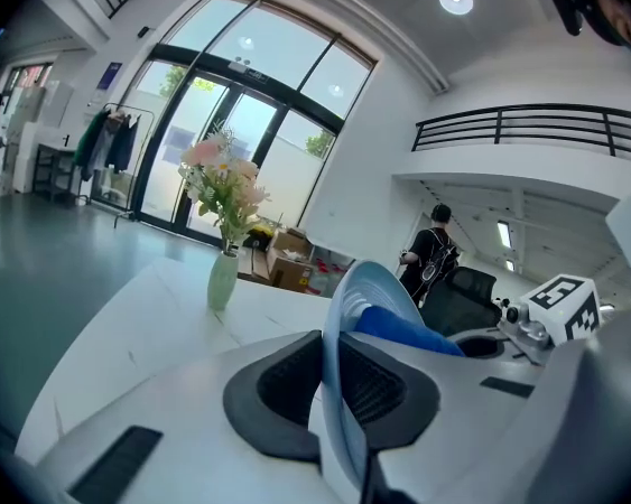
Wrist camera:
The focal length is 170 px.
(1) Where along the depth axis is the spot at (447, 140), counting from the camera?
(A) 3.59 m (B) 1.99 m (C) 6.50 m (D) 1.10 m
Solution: (B) 1.99 m
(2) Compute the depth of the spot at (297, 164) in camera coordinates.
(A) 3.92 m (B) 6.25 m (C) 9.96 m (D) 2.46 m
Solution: (D) 2.46 m
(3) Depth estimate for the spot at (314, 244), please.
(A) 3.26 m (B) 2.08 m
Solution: (B) 2.08 m
